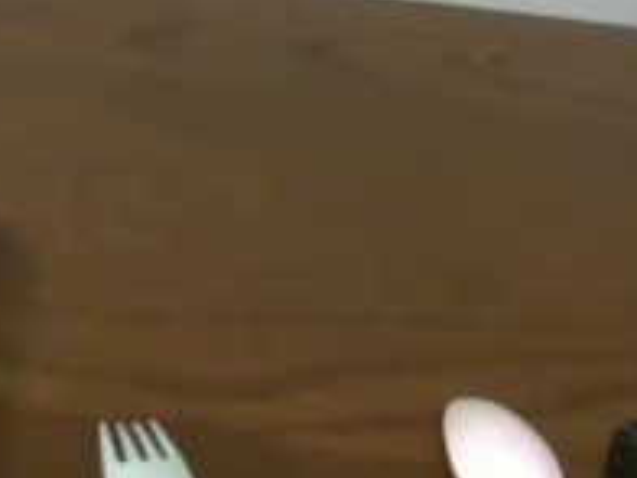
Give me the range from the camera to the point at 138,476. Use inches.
Maybe 11.8 inches.
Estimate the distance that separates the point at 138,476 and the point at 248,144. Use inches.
Best guess: 7.7 inches.
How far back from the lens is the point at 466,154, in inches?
It's roughly 19.5 inches from the lens.
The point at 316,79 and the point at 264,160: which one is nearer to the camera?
The nearer one is the point at 264,160.
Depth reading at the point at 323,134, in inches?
About 19.1 inches from the camera.
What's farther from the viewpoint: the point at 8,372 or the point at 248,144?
It's the point at 248,144.
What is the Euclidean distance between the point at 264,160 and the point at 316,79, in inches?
About 3.4 inches, straight-line.
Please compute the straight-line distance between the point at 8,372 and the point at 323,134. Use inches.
That's roughly 8.1 inches.
